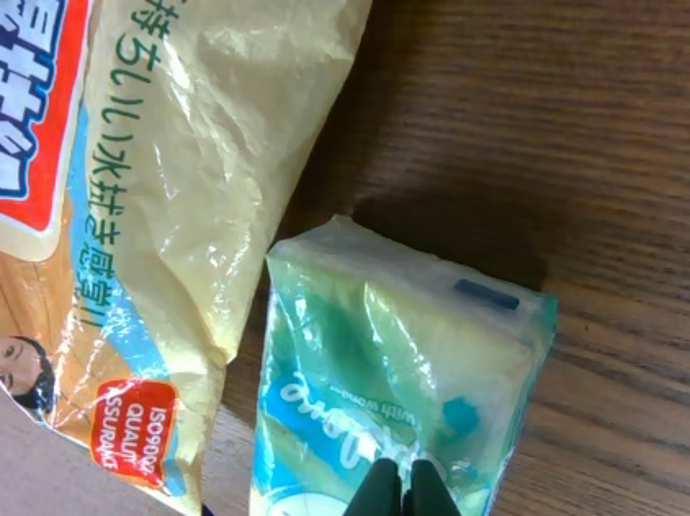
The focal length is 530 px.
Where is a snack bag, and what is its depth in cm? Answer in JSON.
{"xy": [407, 345], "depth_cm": 9.2}
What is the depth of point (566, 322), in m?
0.107
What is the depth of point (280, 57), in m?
0.093
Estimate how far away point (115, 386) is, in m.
0.120
